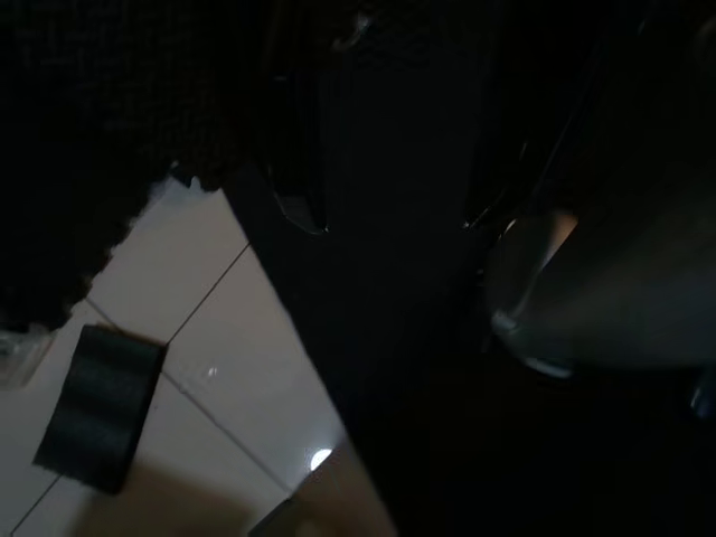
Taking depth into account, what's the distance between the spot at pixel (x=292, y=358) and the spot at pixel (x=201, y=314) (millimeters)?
About 162 mm.

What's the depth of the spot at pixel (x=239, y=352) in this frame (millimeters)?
About 669 mm.

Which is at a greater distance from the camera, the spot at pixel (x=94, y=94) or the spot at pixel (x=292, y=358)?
The spot at pixel (x=292, y=358).

